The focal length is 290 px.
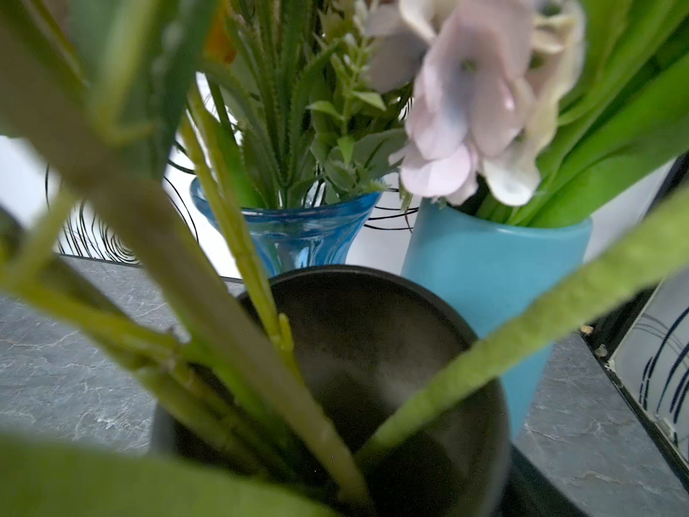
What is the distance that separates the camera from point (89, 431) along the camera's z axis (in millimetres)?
256

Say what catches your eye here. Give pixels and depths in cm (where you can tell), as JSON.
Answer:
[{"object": "fuzzy stem", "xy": [554, 322]}, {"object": "teal vase", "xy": [485, 268], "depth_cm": 12.3}, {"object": "black vase", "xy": [373, 313]}]

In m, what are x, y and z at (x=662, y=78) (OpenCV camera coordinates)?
(0.084, -0.044, 0.080)

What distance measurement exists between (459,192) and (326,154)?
51 millimetres

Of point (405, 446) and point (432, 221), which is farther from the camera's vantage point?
point (432, 221)

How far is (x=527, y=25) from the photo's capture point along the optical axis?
62mm

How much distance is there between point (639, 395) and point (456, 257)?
0.419 meters

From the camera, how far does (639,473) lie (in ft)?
0.827

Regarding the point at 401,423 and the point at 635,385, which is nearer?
the point at 401,423

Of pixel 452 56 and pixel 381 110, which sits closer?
pixel 452 56

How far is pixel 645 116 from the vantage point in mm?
88

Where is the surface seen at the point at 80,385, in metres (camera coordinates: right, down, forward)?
(-0.280, 0.125, 0.293)

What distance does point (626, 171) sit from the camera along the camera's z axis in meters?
0.104

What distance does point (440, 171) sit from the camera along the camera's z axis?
8.7 cm

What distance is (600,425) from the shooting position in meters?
0.285

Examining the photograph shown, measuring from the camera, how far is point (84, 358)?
323 mm

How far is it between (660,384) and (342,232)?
434 mm

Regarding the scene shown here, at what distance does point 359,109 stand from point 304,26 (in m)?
0.028
